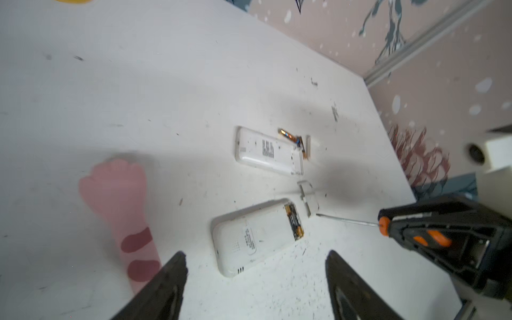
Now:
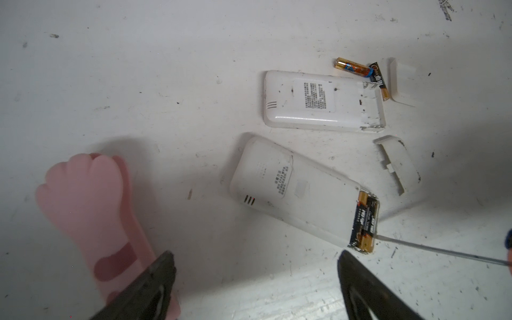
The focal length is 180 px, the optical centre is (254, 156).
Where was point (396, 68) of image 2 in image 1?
[310, 142]
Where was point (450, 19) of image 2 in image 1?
[336, 121]
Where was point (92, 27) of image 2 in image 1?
[113, 61]
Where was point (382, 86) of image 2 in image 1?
[303, 151]
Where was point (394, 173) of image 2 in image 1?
[306, 203]
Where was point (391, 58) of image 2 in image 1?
[308, 135]
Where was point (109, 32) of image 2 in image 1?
[127, 69]
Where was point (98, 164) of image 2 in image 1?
[134, 169]
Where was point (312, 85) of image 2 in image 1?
[267, 142]
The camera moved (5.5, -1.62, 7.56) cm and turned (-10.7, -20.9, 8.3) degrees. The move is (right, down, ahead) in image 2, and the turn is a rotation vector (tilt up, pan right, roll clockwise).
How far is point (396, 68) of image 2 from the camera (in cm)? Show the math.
Same point in image 1: (310, 142)
Lens distortion: small, but non-square pixels can throw off triangulation
Estimated depth ≈ 20.8 cm
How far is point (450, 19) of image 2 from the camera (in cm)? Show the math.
Same point in image 1: (336, 121)
Lens distortion: small, but non-square pixels can throw off triangulation
Estimated depth ≈ 26.3 cm
